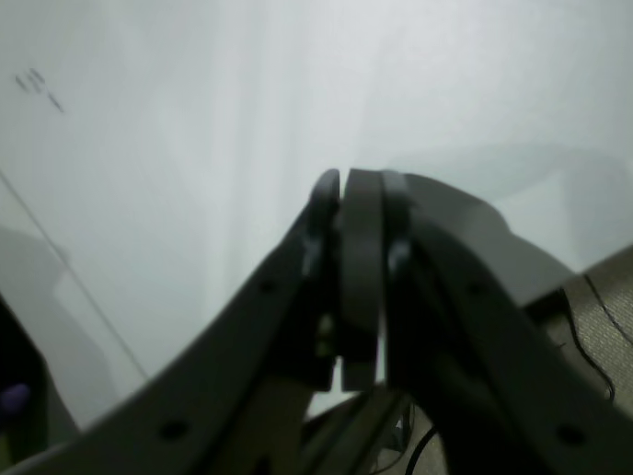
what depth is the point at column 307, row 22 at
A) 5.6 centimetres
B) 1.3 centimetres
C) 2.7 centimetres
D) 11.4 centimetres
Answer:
D
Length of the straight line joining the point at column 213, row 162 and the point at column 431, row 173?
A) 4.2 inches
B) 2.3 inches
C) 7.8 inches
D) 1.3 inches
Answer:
B
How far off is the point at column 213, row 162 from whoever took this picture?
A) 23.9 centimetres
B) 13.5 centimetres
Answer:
B
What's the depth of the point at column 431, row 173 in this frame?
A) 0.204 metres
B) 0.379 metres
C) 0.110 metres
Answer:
C
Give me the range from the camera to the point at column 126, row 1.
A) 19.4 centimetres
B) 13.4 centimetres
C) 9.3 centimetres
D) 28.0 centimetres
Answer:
B
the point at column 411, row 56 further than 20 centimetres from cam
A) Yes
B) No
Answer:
B
